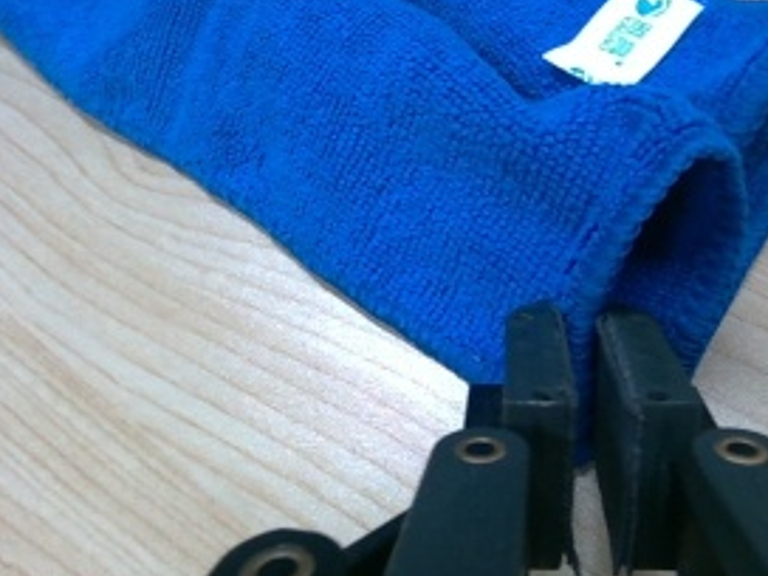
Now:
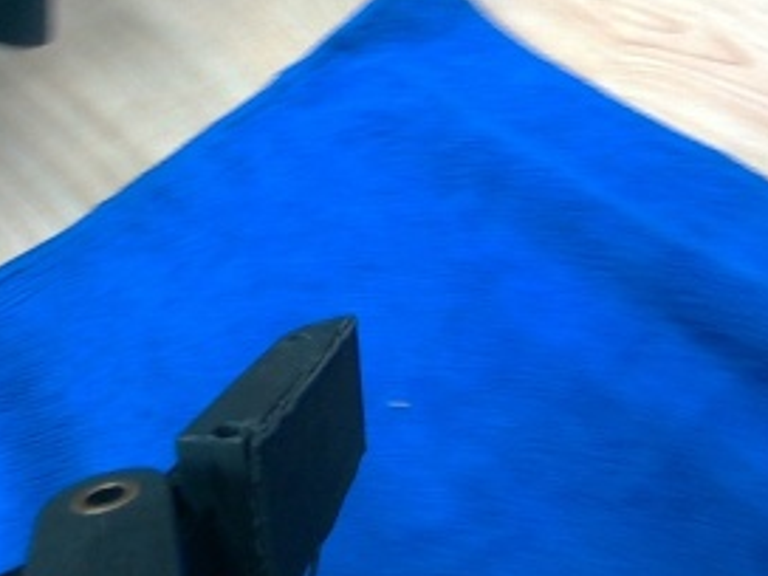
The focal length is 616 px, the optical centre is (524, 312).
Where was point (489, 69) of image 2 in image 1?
out of view
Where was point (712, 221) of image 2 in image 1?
out of view
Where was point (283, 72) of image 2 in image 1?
out of view
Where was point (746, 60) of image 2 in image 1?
out of view
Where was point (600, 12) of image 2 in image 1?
out of view
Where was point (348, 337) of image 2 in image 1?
on the gripper
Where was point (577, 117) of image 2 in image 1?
out of view
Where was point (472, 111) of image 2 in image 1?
out of view
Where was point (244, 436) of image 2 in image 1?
on the gripper
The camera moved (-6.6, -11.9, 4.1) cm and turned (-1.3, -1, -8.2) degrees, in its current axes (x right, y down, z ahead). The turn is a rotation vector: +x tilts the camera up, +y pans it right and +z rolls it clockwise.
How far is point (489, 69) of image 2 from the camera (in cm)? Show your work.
Same point in image 1: out of view, so can't triangulate
Estimated depth ≈ 20.0 cm
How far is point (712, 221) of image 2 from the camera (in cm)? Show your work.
Same point in image 1: out of view, so can't triangulate
Estimated depth ≈ 16.4 cm
